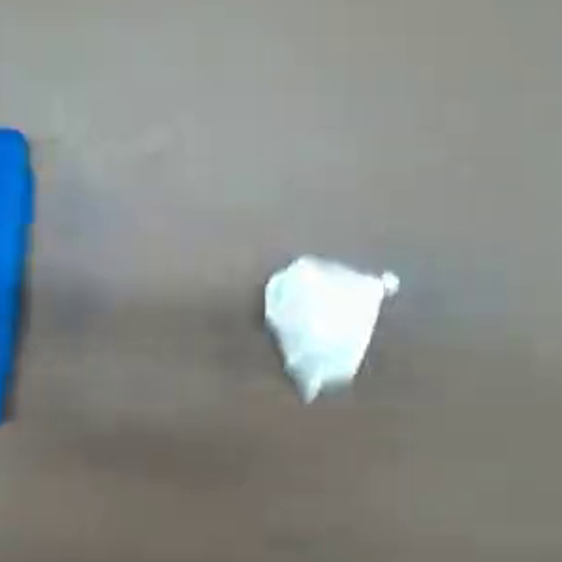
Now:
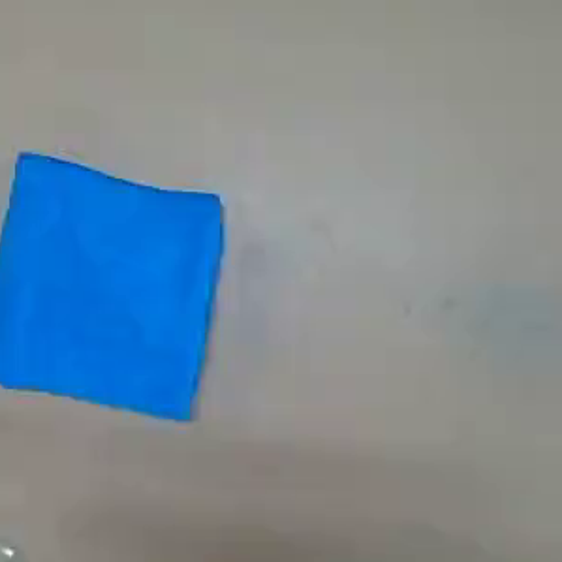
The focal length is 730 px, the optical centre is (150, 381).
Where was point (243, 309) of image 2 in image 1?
[63, 278]
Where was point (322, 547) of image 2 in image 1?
out of view
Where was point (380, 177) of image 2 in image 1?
[231, 106]
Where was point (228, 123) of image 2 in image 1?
[31, 28]
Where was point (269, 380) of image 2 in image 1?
[100, 367]
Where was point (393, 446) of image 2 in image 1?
[252, 441]
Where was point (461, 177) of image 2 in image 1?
[330, 107]
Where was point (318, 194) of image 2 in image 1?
[153, 128]
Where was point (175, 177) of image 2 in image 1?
out of view
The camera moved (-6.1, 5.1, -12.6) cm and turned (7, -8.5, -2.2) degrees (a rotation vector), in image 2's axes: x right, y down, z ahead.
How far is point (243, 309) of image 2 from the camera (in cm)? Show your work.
Same point in image 1: (63, 278)
Lens distortion: small
With the camera's turn undone = (63, 278) rotated by (-7, 8.5, 2.2) degrees = (174, 367)
Disparity in x = 174 - 243 = -69 px
Pixels from centre = 174 - 150 = 24 px
Depth = (focal length · move right - pixels from centre · move ahead) / disparity = (730 · (-6.1) - 24 · (-12.6)) / (-69) = (-4453 - (-302.4)) / (-69) = -4150.6 / (-69) = 60.2 cm
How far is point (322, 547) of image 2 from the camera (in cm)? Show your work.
Same point in image 1: out of view, so can't triangulate
Estimated depth ≈ 61.7 cm
